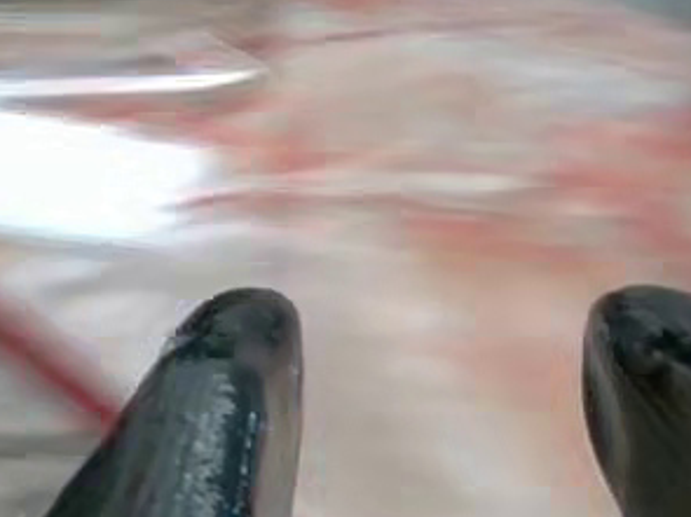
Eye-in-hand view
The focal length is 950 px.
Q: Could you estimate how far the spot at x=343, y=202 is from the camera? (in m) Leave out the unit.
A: 0.353
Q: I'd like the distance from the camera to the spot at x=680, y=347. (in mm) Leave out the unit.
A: 77
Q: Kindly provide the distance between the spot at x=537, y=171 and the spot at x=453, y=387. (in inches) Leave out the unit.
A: 7.5
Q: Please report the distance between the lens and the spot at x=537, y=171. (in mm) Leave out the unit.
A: 413
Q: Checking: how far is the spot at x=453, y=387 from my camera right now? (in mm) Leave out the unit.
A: 246
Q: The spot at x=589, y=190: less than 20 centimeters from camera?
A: no
